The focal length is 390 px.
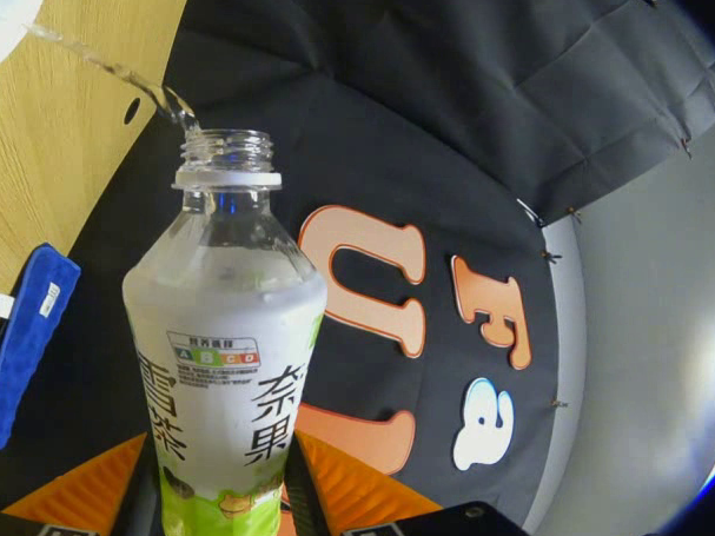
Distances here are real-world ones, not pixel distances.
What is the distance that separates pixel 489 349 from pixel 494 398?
0.13 meters

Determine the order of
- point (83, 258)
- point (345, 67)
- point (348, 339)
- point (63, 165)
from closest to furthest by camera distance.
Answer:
point (63, 165), point (83, 258), point (348, 339), point (345, 67)

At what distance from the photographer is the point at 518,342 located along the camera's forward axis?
95.9 cm

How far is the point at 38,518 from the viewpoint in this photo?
0.161 feet

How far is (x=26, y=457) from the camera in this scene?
11.95 inches

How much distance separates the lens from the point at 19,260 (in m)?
0.30

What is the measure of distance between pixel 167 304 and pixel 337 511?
3.11 inches

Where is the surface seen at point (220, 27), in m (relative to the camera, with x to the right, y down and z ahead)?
(-0.239, -0.606, 0.638)

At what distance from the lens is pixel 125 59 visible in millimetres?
351

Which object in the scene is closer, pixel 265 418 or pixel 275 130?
pixel 265 418

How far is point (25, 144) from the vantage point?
22.2cm

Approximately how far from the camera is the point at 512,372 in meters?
0.90

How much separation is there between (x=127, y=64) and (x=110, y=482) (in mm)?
530

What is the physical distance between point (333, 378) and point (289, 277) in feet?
1.73

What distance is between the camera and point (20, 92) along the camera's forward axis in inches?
6.97

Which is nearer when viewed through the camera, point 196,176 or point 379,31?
point 196,176

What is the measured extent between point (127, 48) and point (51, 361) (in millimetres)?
502

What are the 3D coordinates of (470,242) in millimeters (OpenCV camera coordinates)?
(304, -74, 967)

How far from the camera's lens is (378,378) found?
0.63 meters

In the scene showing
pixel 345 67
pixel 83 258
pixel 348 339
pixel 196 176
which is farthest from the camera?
pixel 345 67

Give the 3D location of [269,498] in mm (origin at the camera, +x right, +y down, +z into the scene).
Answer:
(-23, 96, 113)

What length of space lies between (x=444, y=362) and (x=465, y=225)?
0.42 meters
